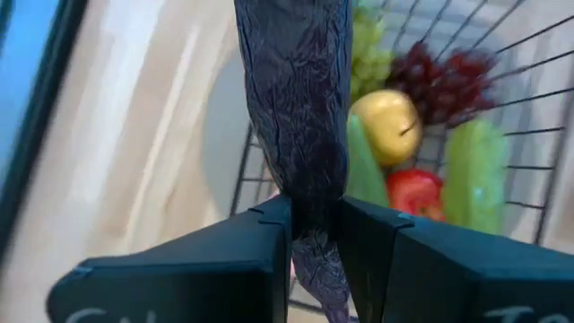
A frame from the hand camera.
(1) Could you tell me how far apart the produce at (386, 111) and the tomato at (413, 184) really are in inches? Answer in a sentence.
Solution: Between the produce at (386, 111) and the tomato at (413, 184), the distance is 2.8 inches.
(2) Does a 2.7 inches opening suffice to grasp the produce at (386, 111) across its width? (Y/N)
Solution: Y
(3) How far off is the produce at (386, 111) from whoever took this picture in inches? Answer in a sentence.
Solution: The distance from the camera to the produce at (386, 111) comes out to 10.5 inches.
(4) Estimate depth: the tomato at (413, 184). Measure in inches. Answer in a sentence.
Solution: The tomato at (413, 184) lies at roughly 10.3 inches from the camera.
